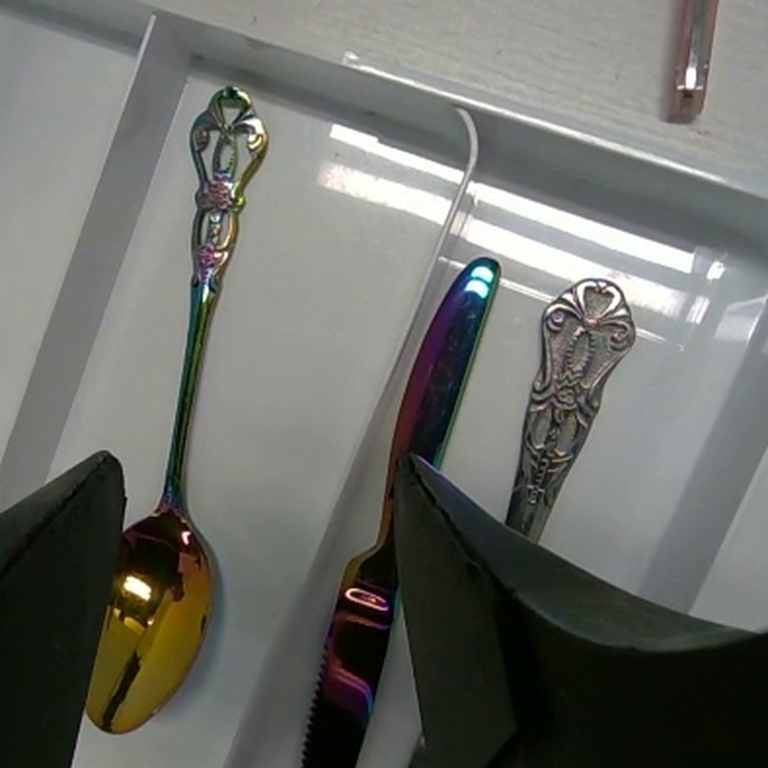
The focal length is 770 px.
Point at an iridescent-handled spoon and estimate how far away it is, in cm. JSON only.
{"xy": [160, 595], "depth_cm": 23.0}
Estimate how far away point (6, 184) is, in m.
0.268
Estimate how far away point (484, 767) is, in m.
0.081
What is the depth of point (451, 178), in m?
0.233
